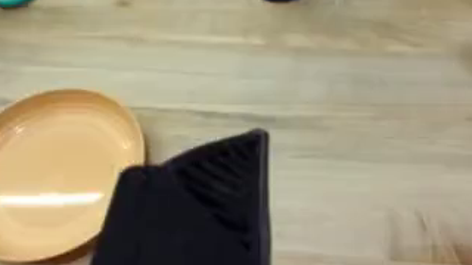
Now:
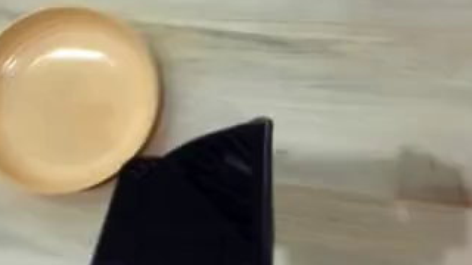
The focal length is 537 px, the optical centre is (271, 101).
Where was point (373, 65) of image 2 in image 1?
[358, 136]
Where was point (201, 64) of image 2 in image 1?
[191, 139]
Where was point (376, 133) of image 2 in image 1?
[366, 197]
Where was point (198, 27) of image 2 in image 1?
[189, 109]
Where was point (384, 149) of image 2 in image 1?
[375, 212]
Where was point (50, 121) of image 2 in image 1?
[34, 195]
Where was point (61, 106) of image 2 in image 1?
[47, 181]
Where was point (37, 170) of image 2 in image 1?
[12, 242]
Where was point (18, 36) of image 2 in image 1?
[16, 116]
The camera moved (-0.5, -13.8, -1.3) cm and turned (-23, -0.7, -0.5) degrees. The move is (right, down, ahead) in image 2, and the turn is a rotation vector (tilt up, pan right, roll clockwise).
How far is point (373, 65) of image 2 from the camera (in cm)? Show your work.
In image 1: (358, 136)
Lens distortion: small
Without the rotation = (358, 136) rotated by (23, 0.7, 0.5) degrees = (371, -86)
Parallax in y = -86 - 65 = -151 px
Pixels from centre = -86 - 101 = -187 px
Depth = (focal length · move down - pixels from centre · move ahead) / parallax = (537 · (-13.8) - (-187) · (-1.3)) / (-151) = (-7410.6 - 243.1) / (-151) = -7653.7 / (-151) = 50.7 cm
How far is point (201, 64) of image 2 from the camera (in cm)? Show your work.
In image 1: (191, 139)
Lens distortion: small
Without the rotation = (191, 139) rotated by (23, 0.7, 0.5) degrees = (194, -84)
Parallax in y = -84 - 64 = -148 px
Pixels from centre = -84 - 101 = -185 px
Depth = (focal length · move down - pixels from centre · move ahead) / parallax = (537 · (-13.8) - (-185) · (-1.3)) / (-148) = (-7410.6 - 240.5) / (-148) = -7651.1 / (-148) = 51.7 cm
